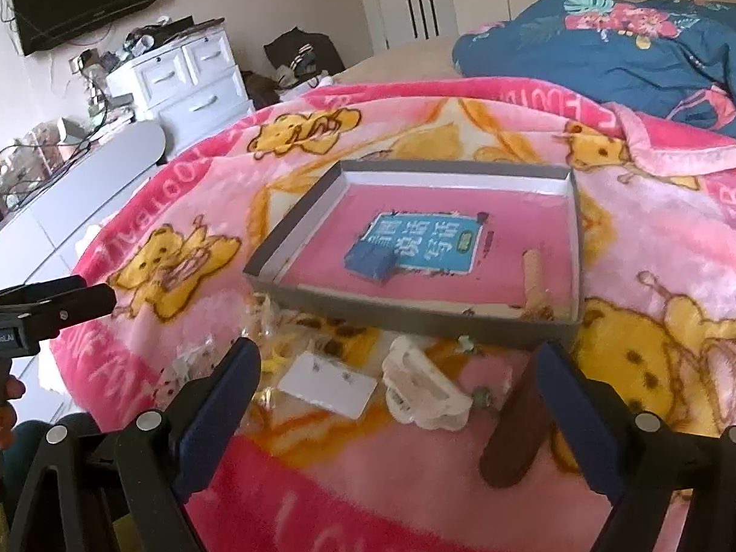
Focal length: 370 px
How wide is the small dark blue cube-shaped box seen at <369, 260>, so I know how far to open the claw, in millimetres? 48
